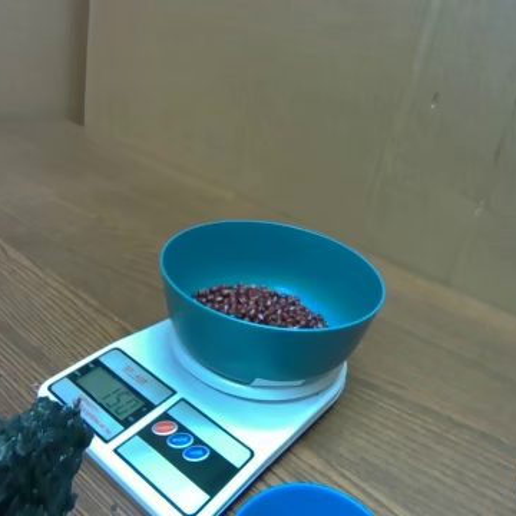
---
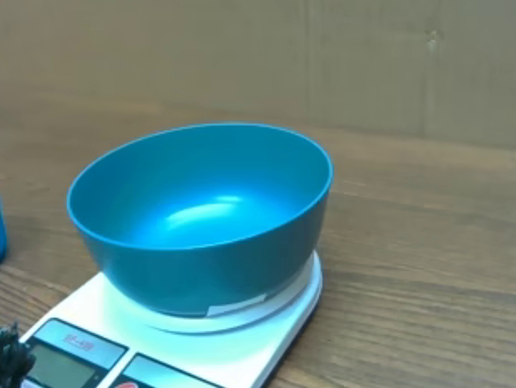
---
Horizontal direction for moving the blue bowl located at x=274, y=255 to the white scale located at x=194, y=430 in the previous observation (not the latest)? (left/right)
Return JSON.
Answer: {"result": "left"}
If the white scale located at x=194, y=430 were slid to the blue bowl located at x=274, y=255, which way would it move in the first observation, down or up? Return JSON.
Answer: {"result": "up"}
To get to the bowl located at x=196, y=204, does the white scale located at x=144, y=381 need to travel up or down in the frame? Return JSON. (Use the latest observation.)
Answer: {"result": "up"}
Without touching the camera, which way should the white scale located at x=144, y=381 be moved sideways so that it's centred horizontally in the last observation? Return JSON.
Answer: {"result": "right"}
